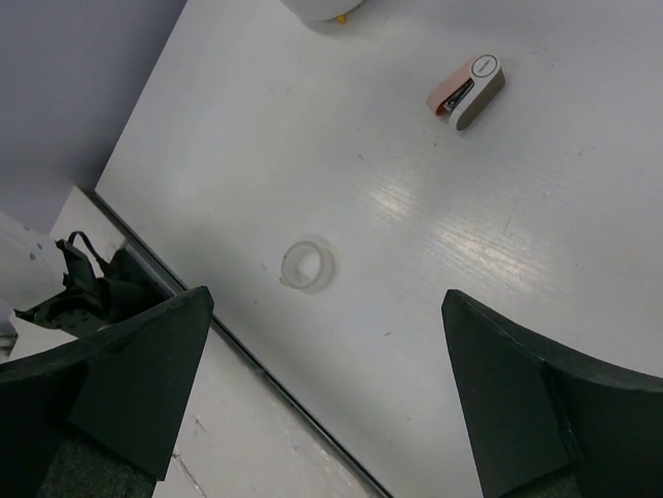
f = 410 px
(1) What's the straight distance from the point at (137, 39) over to the point at (130, 97)?
1. 19.6 cm
2. 1.9 cm
3. 9.0 cm
4. 4.2 cm
Solution: 3
(2) So how far away from us is the point at (605, 164) in this picture?
1. 15.0 cm
2. 21.3 cm
3. 30.4 cm
Solution: 3
(3) Need depth of the point at (130, 97) from the camera.
1. 103.9 cm
2. 67.5 cm
3. 43.9 cm
Solution: 2
(4) How much distance separates the camera from the point at (137, 39)?
1. 306.7 cm
2. 64.2 cm
3. 670.3 cm
4. 140.4 cm
Solution: 2
(5) In terms of distance from the camera, does the point at (482, 85) exceed the point at (104, 139)?
1. No
2. Yes
Solution: 1
(6) Taking depth into account, what's the distance between the point at (201, 267) and the point at (605, 164)?
1. 80.3 cm
2. 43.1 cm
Solution: 2
(7) For the point at (186, 308) and the point at (201, 267), which is farther from the camera?
1. the point at (186, 308)
2. the point at (201, 267)
Solution: 2
